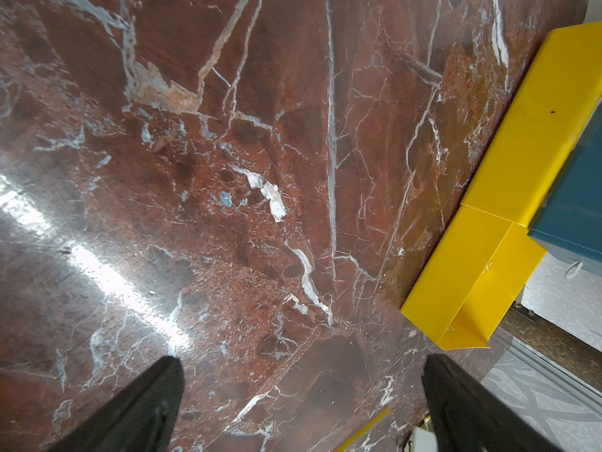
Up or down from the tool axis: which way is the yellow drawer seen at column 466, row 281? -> Shift down.
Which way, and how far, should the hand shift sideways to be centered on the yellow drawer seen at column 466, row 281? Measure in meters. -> My estimate is 0.193m right.
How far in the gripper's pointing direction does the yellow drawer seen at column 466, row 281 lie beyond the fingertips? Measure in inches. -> Estimated 6.8in.
